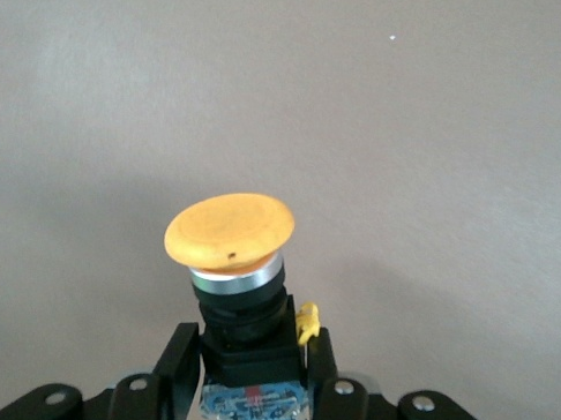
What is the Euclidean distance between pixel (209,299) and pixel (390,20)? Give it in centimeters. Roughly 20.3 cm in a straight line.
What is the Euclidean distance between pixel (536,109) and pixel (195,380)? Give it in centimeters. Roughly 22.3 cm in a straight line.
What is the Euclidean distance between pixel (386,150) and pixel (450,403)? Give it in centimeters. Roughly 16.5 cm in a straight line.
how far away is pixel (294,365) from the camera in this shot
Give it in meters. Looks like 0.140 m.
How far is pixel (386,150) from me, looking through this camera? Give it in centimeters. Somewhere near 25.3 cm.
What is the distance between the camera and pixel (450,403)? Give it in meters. Pixel (450,403) sits about 0.111 m away.
